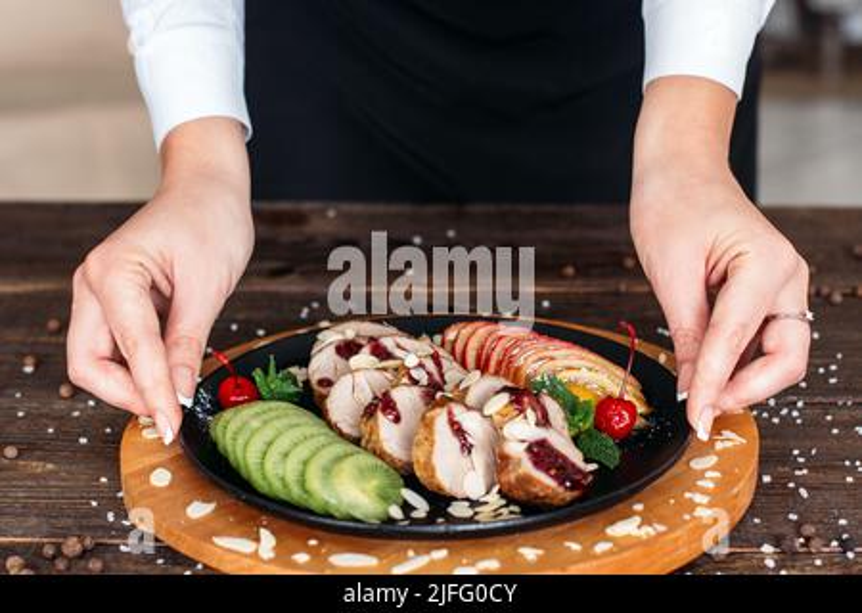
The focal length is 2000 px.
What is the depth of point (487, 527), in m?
1.060
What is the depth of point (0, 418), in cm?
129.5
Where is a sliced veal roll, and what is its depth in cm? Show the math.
Pixel: (456, 451)
Edges: (443, 397), (468, 497)
Size in the image = sqrt((468 - 443)**2 + (497 - 397)**2) = 103 px
Actual size ~ 5.7 cm
Depth = focal length * actual size / size in the image = 2000 * 5.7 / 103 = 110.7 cm
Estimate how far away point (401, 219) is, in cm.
164.0
